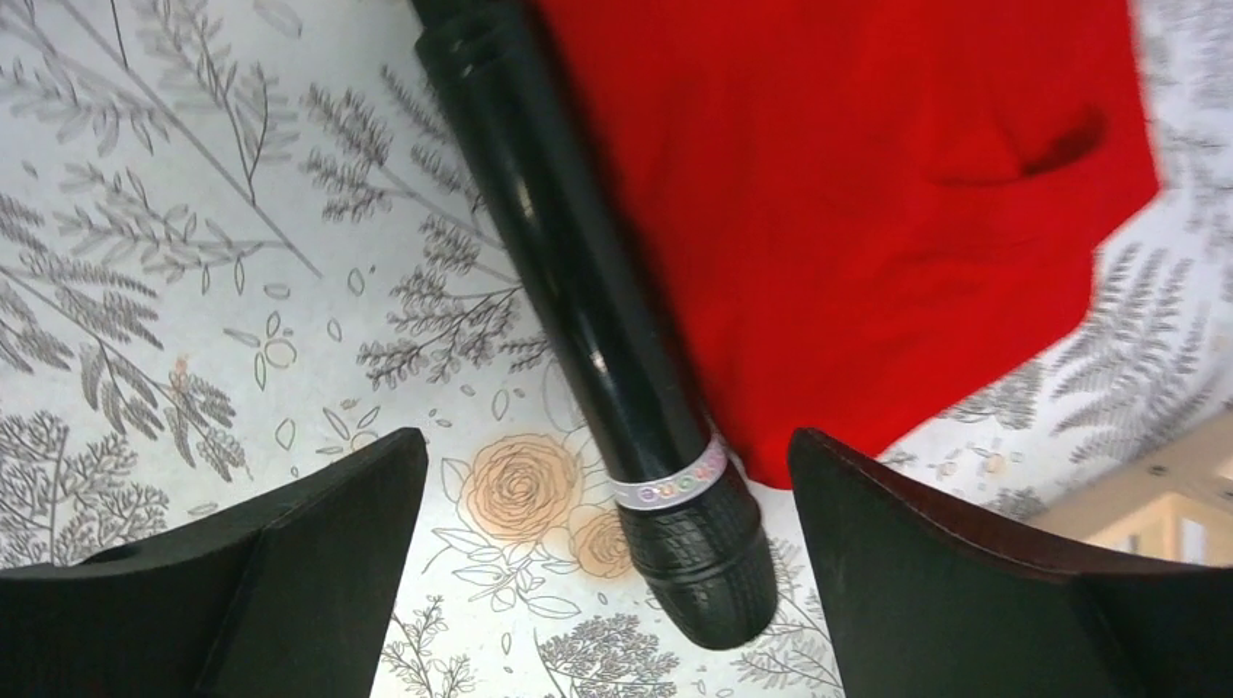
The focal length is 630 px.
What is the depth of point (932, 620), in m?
0.08
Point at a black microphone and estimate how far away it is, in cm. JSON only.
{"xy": [595, 333], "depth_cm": 17.2}
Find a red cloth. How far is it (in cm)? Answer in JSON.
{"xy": [873, 218], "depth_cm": 19.7}
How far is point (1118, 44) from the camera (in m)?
0.21
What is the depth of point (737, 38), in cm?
17.4
